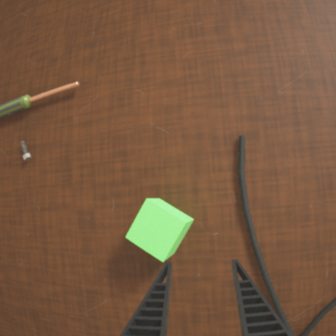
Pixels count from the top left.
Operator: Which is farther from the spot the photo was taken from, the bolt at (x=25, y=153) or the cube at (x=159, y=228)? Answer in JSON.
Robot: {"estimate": "bolt"}
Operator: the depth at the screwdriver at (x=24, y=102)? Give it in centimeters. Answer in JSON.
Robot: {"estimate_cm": 31.7}
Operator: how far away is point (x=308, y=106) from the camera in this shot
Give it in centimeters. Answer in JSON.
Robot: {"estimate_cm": 24.5}
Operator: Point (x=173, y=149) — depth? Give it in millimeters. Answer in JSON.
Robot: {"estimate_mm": 276}
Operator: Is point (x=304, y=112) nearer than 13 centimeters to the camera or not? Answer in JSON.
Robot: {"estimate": false}
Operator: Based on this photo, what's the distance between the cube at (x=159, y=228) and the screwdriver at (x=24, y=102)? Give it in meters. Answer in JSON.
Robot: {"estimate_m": 0.237}
